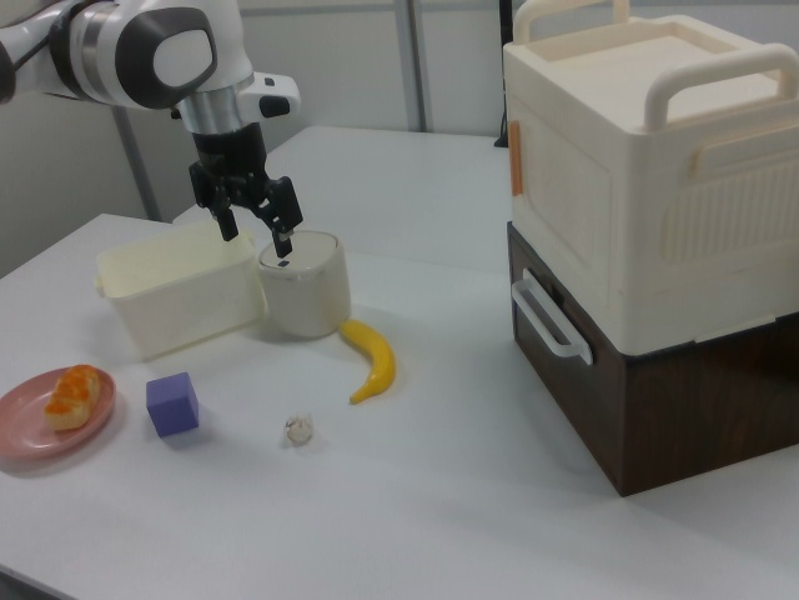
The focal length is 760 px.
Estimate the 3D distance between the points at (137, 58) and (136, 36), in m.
0.02
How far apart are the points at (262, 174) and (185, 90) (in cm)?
15.8
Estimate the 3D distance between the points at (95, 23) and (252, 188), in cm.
24.2
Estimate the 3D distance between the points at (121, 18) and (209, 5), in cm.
9.2
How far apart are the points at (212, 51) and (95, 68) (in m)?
0.11
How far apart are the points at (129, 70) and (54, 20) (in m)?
0.11
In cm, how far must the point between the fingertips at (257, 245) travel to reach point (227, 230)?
4.6
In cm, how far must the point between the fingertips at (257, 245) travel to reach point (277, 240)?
5.6
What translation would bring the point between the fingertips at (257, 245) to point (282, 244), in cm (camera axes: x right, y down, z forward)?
3.8, 0.2, -4.2
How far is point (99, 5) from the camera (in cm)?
71.3
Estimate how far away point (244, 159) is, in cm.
84.3
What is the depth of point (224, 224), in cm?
95.0
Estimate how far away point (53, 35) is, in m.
0.72
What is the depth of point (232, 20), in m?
0.77
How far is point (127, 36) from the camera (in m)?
0.68
